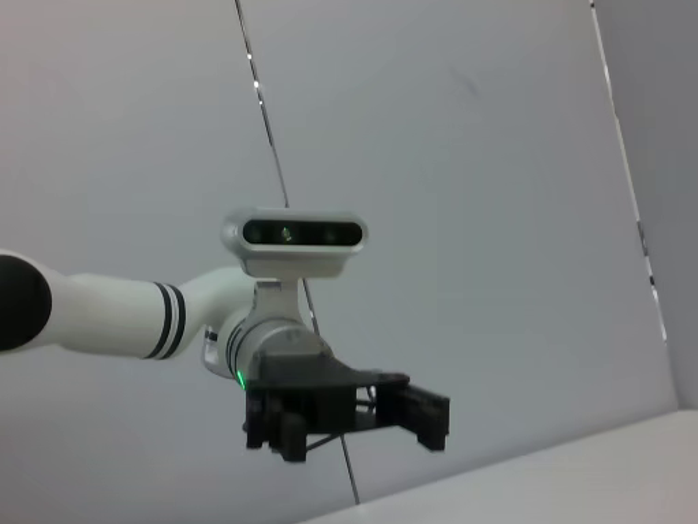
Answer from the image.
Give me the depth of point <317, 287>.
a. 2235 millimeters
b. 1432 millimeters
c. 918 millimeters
c
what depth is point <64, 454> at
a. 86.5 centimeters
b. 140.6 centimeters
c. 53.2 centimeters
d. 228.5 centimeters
a
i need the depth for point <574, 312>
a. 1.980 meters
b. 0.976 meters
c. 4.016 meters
b
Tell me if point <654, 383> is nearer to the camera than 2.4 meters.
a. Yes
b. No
a
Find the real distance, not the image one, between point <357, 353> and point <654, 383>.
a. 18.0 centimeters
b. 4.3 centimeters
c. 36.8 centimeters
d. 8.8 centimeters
c
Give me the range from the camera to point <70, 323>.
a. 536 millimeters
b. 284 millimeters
a
